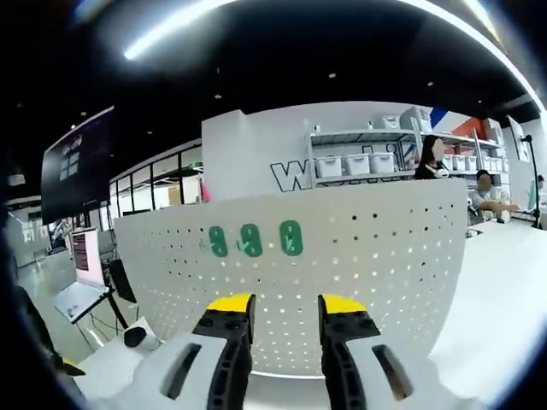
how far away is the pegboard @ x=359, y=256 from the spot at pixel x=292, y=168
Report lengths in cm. 256.2 cm
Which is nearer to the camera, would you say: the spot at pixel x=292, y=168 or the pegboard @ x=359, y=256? the pegboard @ x=359, y=256
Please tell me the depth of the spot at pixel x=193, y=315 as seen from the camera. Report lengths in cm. 27.4 cm
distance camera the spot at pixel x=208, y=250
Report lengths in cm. 24.4 cm
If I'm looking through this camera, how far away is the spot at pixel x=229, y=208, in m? 0.229 m
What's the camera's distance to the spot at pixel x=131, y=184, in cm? 386.2 cm
